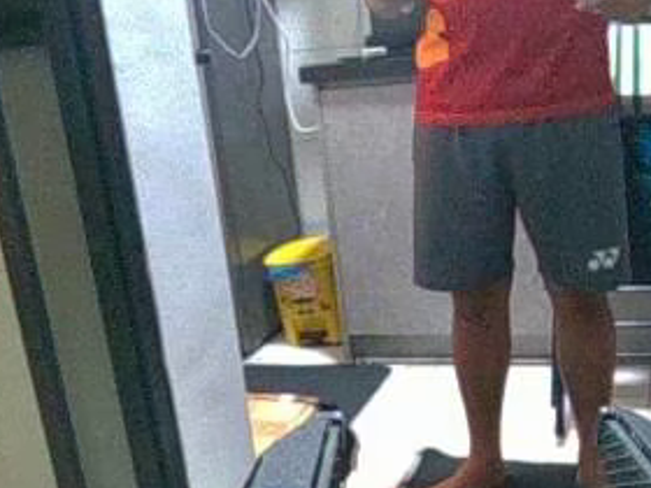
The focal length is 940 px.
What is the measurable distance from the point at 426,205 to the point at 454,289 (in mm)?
135

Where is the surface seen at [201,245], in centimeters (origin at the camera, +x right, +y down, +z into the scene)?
(-15.1, 0.3, 117.3)

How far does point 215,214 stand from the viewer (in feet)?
3.948

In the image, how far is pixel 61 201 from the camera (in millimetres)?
1030

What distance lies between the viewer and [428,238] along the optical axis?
4.732ft

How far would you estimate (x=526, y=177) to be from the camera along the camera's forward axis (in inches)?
53.54

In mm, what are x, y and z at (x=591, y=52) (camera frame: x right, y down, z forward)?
(377, -269, 1332)

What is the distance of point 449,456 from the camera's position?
5.531ft

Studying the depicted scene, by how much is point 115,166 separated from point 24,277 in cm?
16.8

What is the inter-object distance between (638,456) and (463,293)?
1.392m

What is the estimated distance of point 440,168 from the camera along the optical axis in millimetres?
1411

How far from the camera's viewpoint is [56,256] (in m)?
1.029

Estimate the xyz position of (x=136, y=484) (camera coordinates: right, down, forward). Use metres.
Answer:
(-0.215, 0.277, 1.073)

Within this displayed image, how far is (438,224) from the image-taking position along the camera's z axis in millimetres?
1425

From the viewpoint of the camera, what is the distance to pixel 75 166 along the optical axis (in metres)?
1.017
